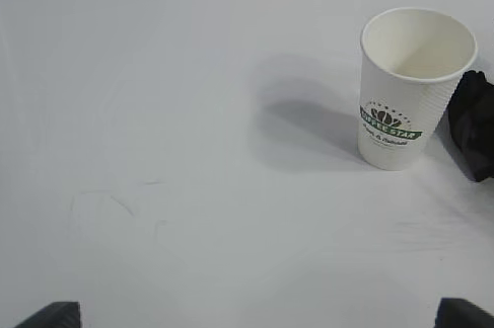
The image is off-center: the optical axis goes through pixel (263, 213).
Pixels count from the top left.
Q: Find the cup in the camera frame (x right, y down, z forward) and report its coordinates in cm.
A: (13.2, -14.0, 45.1)
